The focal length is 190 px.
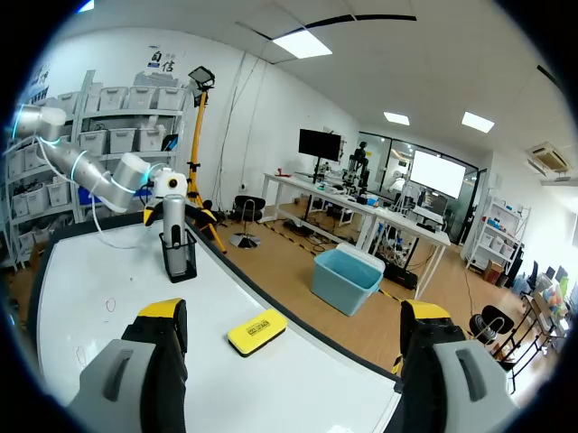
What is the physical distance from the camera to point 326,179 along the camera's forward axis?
2695 mm

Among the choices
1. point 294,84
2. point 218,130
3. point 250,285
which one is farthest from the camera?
point 294,84

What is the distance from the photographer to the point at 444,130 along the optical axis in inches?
119.43

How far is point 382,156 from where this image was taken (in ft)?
16.969

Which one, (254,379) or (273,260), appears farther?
(273,260)

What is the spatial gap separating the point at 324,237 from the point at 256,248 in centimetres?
109.7

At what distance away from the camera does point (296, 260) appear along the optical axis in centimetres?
206.0

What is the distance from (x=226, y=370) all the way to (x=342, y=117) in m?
5.473

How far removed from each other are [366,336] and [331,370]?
120.3 centimetres

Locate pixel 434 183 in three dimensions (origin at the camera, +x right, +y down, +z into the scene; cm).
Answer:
(147.8, -39.1, 156.9)

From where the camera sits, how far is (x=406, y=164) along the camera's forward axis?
475.6 centimetres

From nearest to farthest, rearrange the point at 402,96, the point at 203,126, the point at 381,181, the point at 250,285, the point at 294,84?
1. the point at 250,285
2. the point at 203,126
3. the point at 402,96
4. the point at 294,84
5. the point at 381,181

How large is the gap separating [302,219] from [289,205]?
3.474ft

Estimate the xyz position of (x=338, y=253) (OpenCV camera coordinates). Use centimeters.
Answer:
(41.3, 30.8, 172.0)

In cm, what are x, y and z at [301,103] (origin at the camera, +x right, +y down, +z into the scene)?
(15.0, -235.3, 329.3)

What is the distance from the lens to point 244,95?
7.815 feet

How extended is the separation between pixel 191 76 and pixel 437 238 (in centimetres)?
267.2

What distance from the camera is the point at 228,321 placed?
1.032 feet

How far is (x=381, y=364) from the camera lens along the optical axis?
910 mm

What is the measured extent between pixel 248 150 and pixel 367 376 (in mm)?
3104

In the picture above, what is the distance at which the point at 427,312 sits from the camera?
66mm

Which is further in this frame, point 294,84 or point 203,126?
point 294,84

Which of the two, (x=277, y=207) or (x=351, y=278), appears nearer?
(x=351, y=278)
